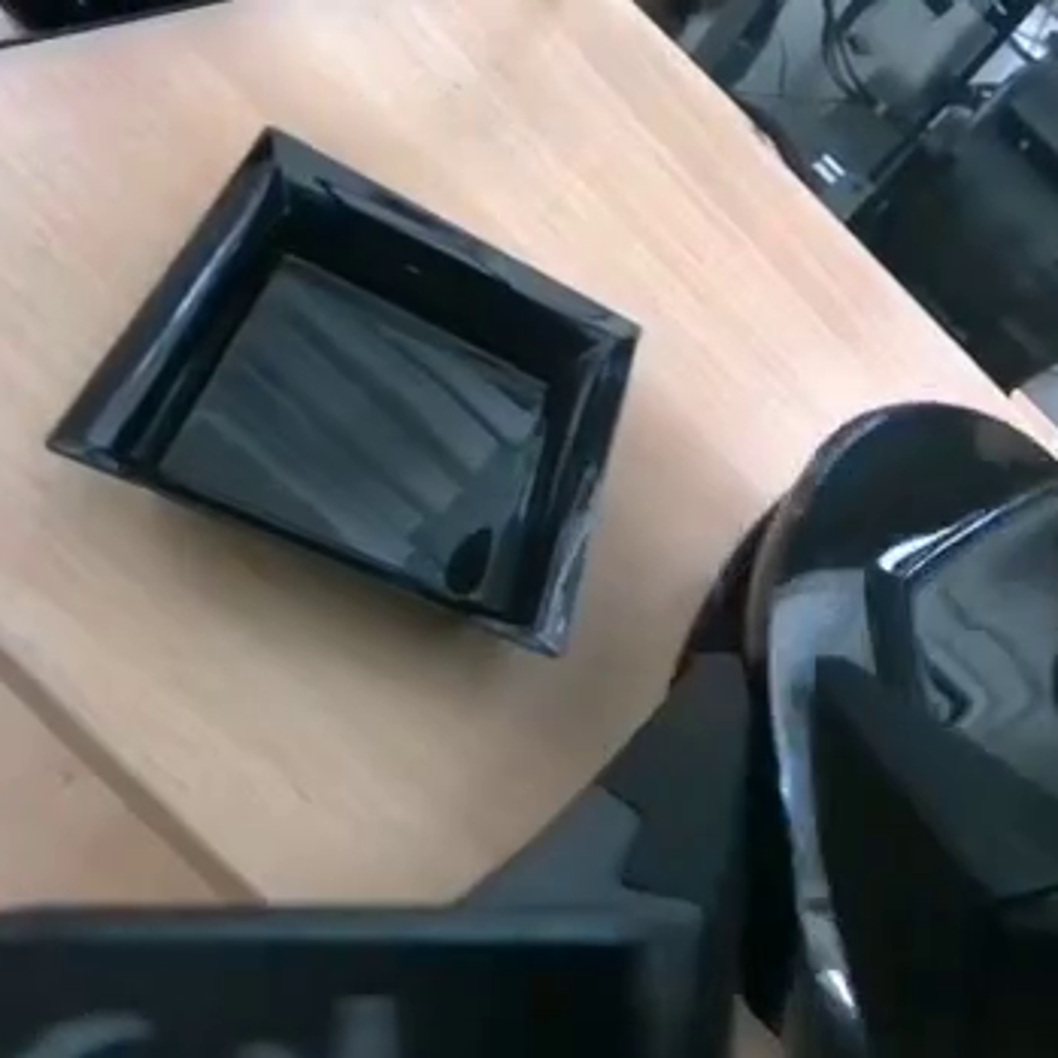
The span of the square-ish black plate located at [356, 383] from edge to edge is 6.1 centimetres.
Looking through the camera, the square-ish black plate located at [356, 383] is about 13.9 centimetres away.
